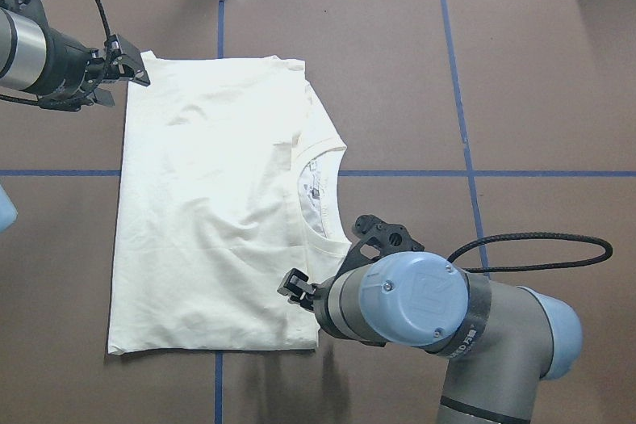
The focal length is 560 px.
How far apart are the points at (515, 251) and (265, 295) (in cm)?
38.8
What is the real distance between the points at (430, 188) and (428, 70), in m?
0.23
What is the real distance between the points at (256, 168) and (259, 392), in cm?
34.0
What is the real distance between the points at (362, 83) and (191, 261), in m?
0.43
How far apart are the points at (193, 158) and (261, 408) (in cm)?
39.0
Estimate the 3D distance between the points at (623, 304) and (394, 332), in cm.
56.7
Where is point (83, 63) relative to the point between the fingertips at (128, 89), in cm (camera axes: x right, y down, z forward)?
-2.6, 0.6, -13.0
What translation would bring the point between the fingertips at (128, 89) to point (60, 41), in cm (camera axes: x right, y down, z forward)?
-4.4, -0.9, -15.6
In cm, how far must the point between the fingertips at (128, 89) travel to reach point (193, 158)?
16.6
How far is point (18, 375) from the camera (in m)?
0.79
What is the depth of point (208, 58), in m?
0.95
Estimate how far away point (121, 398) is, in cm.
77.3
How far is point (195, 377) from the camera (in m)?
0.79
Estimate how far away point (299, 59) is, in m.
0.96
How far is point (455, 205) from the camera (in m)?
0.89
